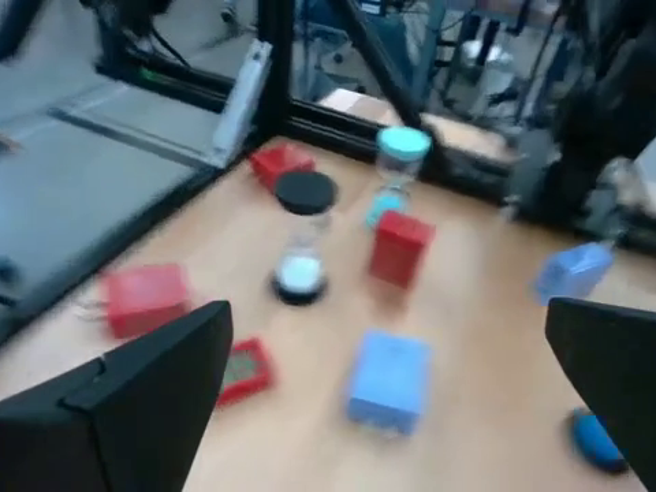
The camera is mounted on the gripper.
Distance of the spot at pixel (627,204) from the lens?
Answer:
48.7 centimetres
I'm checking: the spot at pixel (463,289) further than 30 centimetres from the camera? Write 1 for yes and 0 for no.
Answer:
1
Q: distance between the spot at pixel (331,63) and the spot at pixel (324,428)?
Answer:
272.2 centimetres
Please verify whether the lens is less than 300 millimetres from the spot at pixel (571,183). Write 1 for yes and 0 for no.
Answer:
0
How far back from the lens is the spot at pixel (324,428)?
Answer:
28.9 centimetres
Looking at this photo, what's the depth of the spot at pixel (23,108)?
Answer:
205.6 centimetres
